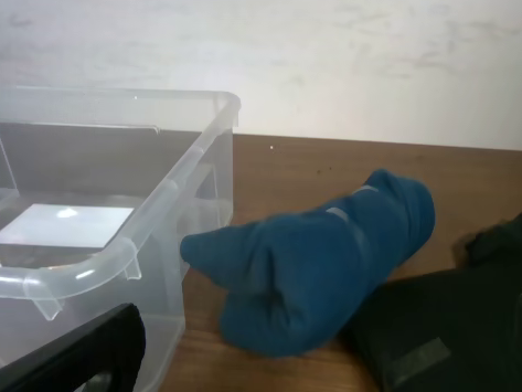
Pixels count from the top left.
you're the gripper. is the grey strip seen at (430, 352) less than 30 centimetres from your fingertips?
Yes
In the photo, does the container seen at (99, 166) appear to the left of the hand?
Yes
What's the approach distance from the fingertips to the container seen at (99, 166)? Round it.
13 inches
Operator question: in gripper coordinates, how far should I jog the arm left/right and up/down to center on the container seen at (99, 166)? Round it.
Left by 10 inches, down by 3 inches
